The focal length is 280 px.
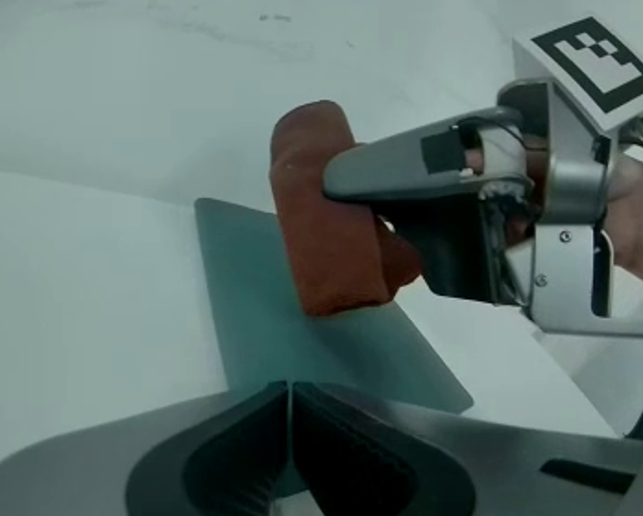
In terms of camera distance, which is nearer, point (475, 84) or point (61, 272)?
point (61, 272)

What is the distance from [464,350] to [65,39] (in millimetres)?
448

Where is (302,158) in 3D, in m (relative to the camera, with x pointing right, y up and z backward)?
(-0.012, 0.063, -0.170)

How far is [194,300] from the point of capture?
0.159m

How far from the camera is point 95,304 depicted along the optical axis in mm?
120

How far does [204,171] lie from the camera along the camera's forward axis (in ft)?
0.768

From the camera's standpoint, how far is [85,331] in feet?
0.352

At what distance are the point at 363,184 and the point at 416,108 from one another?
0.662ft

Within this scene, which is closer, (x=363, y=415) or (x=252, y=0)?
(x=363, y=415)

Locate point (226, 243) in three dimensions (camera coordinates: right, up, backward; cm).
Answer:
(-7.0, 1.1, -19.8)

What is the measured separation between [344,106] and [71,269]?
261 millimetres

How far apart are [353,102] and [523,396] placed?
34.8cm

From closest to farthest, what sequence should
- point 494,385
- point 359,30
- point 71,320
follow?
point 71,320 < point 359,30 < point 494,385

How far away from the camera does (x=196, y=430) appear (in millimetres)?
68

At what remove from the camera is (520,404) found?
23.5 cm

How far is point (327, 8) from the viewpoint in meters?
0.194

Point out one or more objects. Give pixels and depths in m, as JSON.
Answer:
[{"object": "notebook", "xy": [337, 348], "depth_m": 0.164}, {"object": "cloth", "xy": [326, 237], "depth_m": 0.153}]

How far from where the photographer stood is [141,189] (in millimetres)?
215
